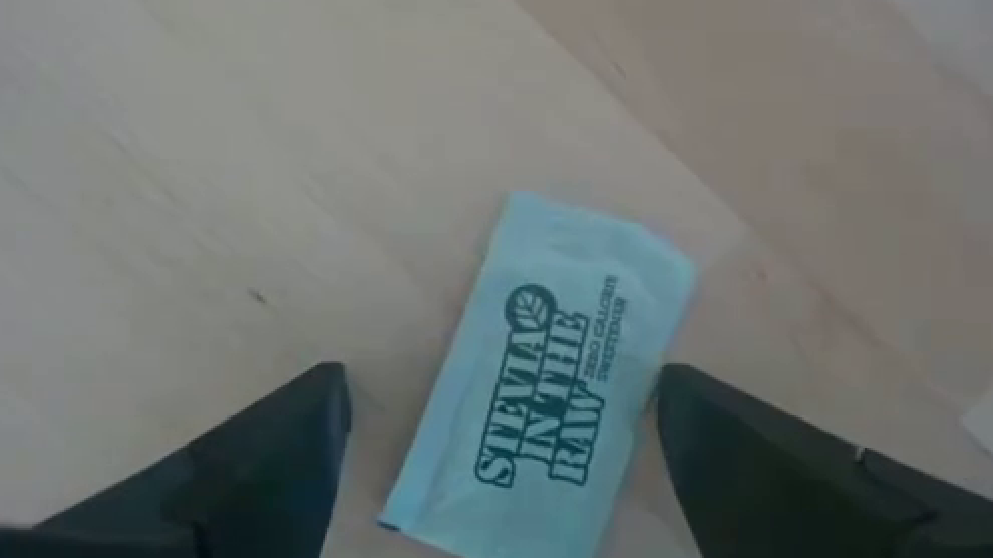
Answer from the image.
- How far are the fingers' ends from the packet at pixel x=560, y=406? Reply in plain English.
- roughly 1.5cm
